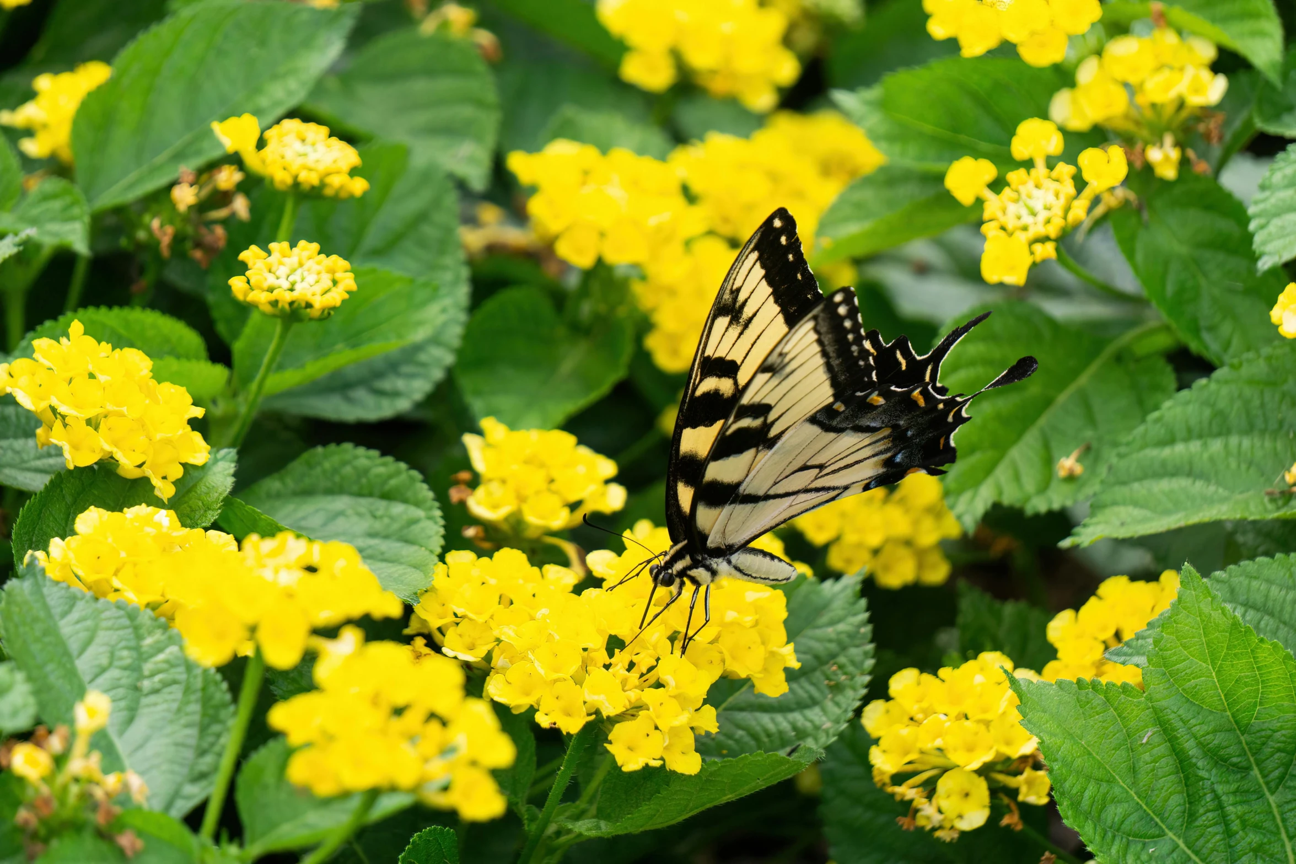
**Question:** Measure the yellow flower cluster at 582,659 for me, longest side. Report lengths in centimeters. No need to be exact.
**Answer:** approximately 6 centimeters

**Question:** Along the viewing direction, how far away is the yellow flower cluster at 582,659? Report lengths in centimeters. No need to be exact.
**Answer:** approximately 26 centimeters

**Question:** depth of the green stem at 234,744
Report lengths in centimeters. No need to be exact.
**Answer:** approximately 23 centimeters

